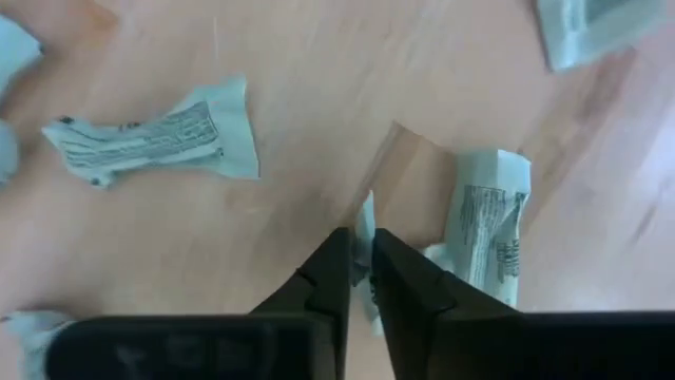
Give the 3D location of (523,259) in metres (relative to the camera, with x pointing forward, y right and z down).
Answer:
(0.120, 0.067, 0.025)

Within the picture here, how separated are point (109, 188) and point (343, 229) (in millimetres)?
73

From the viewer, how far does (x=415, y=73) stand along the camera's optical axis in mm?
113

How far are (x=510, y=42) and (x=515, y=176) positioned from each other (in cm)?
4.6

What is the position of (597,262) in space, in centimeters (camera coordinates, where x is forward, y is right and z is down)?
(12.4, 9.6, 2.7)

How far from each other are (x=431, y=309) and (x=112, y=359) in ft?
0.16

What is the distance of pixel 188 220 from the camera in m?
0.11

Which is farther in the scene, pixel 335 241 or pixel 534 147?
pixel 534 147

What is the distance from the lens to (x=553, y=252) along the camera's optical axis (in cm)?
12.2

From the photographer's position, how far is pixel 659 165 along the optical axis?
0.408 ft

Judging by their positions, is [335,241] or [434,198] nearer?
[335,241]

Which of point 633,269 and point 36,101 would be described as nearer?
point 36,101

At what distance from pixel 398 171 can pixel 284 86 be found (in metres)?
0.05

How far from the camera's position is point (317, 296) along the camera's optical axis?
0.211 ft

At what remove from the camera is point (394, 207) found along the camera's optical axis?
11.5 cm

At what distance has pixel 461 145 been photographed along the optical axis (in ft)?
0.38

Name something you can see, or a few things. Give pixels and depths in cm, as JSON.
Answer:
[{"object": "rolled packet", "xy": [485, 232], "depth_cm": 11.4}]

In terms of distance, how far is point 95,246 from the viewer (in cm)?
10.5
